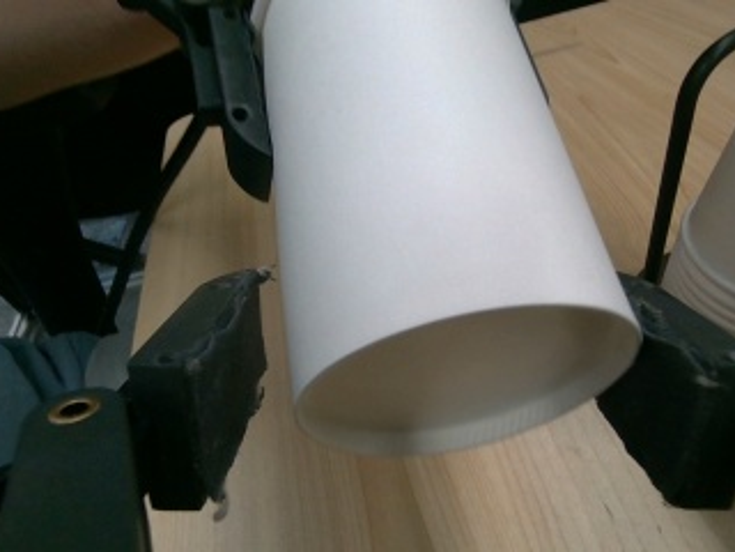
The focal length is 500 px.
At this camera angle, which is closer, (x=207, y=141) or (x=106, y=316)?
(x=106, y=316)

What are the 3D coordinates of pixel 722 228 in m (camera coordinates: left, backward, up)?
(-0.126, -0.173, 0.017)

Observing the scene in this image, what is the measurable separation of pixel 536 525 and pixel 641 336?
0.482ft

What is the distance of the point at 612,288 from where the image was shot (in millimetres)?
71

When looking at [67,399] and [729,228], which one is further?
[729,228]

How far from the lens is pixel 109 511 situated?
0.163 feet

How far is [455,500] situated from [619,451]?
70 millimetres

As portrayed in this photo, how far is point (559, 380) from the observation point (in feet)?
0.278

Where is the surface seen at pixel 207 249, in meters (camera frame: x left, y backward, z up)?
(0.110, -0.348, 0.018)

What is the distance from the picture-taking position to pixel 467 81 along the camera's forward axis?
0.089 m

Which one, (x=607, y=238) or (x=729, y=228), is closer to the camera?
(x=729, y=228)

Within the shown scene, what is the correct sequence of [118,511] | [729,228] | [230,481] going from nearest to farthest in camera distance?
1. [118,511]
2. [729,228]
3. [230,481]

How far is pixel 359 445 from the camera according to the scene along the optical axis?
108 mm

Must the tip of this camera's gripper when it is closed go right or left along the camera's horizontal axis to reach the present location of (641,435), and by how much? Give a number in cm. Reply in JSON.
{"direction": "right", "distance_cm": 3.2}

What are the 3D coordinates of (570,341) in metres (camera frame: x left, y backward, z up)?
(-0.032, -0.078, -0.010)

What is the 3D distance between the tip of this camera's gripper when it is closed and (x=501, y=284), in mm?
49

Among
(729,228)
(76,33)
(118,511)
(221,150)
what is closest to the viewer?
(118,511)

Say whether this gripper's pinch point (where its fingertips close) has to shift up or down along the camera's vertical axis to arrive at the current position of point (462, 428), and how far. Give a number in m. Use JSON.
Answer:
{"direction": "down", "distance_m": 0.028}

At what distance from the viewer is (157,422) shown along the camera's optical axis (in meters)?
0.068

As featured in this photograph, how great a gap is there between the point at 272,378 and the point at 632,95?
0.343 metres

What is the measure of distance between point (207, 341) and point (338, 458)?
0.551ft

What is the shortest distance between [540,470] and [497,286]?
0.558ft

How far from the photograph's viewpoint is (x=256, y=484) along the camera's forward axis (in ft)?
0.737

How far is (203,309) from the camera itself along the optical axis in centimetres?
8.3

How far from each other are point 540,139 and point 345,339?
0.045 metres

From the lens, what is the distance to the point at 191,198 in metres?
0.395

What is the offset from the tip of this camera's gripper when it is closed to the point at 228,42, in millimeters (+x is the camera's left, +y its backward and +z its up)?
(46, -13, 65)
